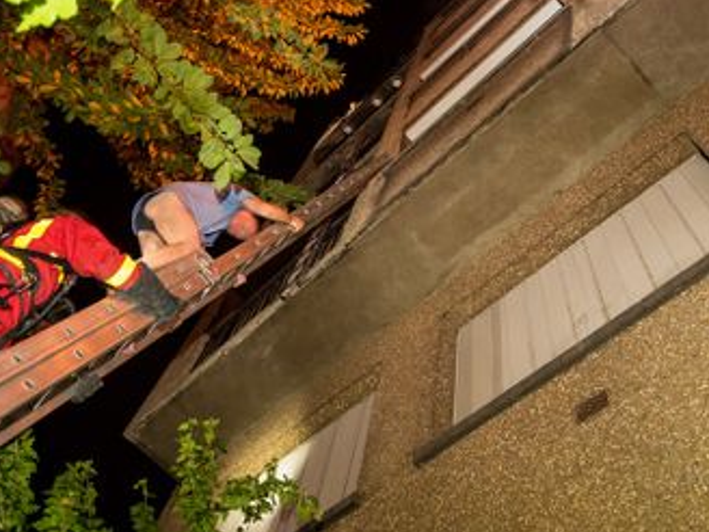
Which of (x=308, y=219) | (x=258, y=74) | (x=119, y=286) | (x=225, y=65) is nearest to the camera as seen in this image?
(x=119, y=286)

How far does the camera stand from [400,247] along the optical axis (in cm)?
563

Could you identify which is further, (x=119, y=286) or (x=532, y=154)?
(x=532, y=154)

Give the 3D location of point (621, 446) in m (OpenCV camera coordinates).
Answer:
(1.36, 0.89, 3.31)

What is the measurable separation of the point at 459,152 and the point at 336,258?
1529 millimetres

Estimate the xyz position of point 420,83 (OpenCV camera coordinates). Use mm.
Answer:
(1234, -3503, 11169)

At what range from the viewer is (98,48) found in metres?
3.62

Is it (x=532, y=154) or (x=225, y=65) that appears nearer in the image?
(x=532, y=154)

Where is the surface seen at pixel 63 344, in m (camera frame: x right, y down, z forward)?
(-1.45, 0.36, 3.12)

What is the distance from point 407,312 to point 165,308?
2.79 m

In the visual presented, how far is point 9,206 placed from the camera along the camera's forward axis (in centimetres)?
416

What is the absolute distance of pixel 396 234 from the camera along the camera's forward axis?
5543 mm

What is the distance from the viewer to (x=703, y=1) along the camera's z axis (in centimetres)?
424

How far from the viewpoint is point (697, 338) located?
3.27 m

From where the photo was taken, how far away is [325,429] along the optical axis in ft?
20.0

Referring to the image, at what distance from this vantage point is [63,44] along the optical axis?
5102 millimetres

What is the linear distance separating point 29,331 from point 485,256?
3670 millimetres

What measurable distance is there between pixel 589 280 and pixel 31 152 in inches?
261

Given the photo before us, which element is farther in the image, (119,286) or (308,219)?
(308,219)

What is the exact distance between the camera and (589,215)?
4870 mm

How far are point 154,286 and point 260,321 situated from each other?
2.30 meters

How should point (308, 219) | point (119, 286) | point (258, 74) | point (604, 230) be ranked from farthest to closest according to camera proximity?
point (258, 74), point (308, 219), point (604, 230), point (119, 286)

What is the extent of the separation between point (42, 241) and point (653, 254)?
3922 millimetres
